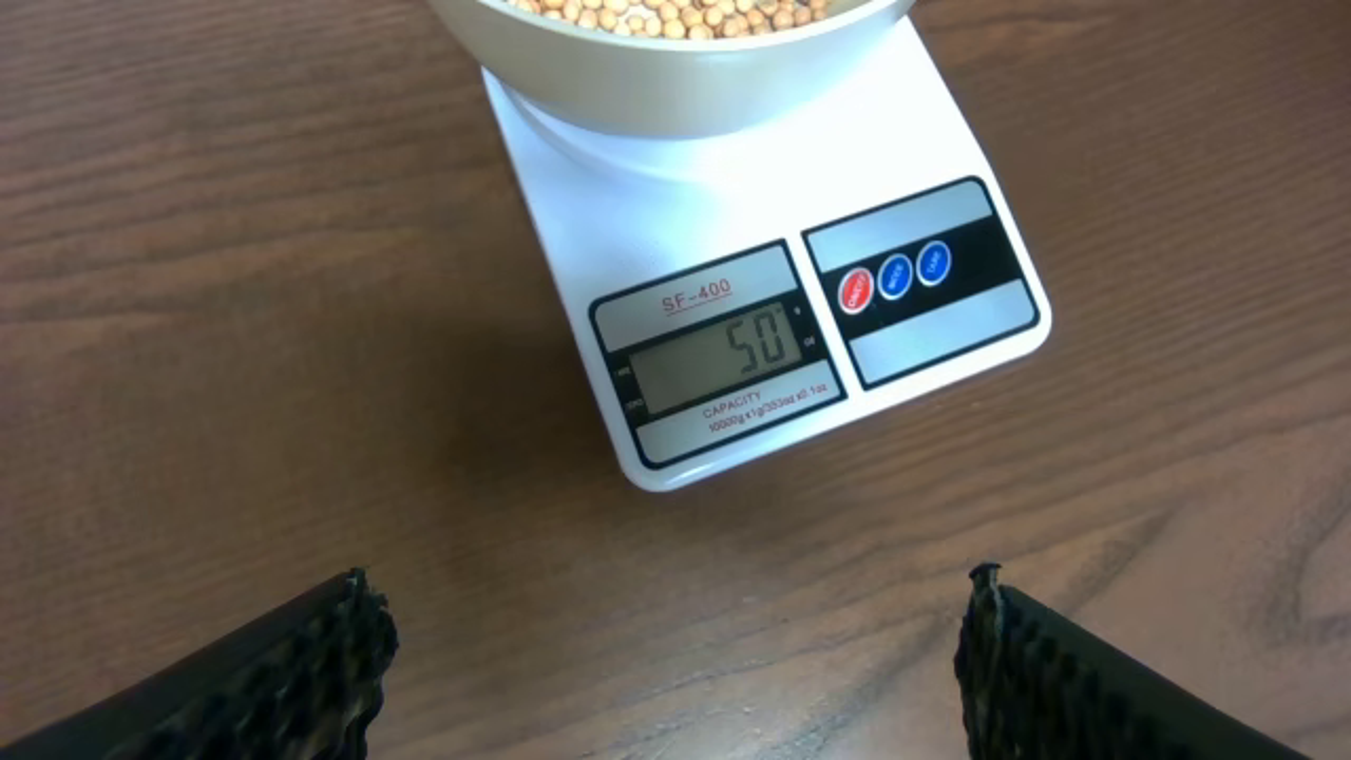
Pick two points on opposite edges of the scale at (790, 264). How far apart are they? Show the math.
Real size ~ 15.1 cm
Edge pixels: (558, 290), (974, 137)
Size in the image = sqrt((974 - 558)**2 + (290 - 137)**2) = 443 px
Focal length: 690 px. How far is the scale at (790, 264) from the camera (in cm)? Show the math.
Depth = focal length * real size / size in the image = 690 * 15.1 / 443 = 23.5 cm
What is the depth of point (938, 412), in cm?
23.2
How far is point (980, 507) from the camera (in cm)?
22.5
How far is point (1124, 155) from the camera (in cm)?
26.4
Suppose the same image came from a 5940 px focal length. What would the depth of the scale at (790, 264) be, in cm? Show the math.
Depth = focal length * real size / size in the image = 5940 * 15.1 / 443 = 202.5 cm
